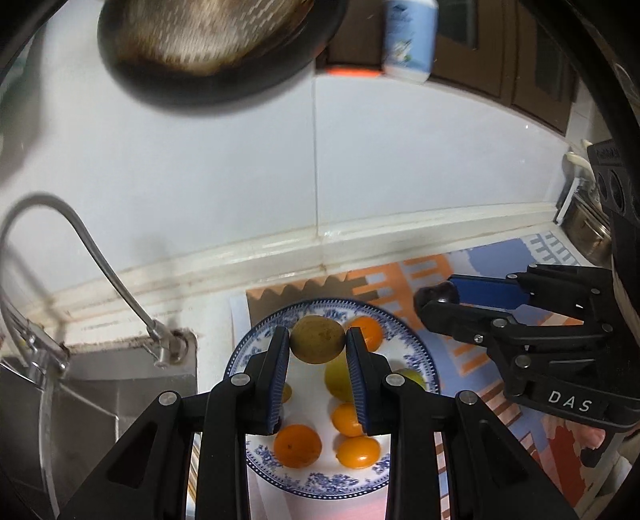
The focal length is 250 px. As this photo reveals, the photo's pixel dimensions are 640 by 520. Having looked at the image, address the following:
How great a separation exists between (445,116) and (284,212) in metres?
0.240

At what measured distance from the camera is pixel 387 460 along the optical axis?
0.166m

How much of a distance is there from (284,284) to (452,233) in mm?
287

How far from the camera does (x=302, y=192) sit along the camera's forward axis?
0.894ft

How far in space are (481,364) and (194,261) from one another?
15.01 inches

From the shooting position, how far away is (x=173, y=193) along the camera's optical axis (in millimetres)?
225

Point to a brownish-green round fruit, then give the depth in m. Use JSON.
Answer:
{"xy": [318, 339], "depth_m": 0.113}

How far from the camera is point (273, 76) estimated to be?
0.158 m

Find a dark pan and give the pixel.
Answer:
(216, 44)

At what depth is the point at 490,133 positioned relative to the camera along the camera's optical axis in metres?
0.256

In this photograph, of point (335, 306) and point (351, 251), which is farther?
point (351, 251)

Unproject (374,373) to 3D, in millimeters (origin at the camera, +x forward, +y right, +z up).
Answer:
(84, 21, -38)

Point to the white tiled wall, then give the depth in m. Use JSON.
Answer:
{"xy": [400, 160], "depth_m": 0.270}

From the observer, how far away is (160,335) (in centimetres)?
23.5

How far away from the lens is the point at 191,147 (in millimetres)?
197

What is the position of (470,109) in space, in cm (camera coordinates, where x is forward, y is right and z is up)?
(22.6, 20.3, 21.5)

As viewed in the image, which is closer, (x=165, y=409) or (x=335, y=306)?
(x=165, y=409)

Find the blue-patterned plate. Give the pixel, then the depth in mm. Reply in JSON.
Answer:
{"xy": [420, 352], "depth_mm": 237}

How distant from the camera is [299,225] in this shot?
1.001ft

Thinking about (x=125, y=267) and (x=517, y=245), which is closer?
(x=125, y=267)

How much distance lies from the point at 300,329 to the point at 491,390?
0.251 meters

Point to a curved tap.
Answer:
[104, 268]

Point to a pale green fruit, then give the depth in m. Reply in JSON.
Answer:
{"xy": [338, 378], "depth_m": 0.197}
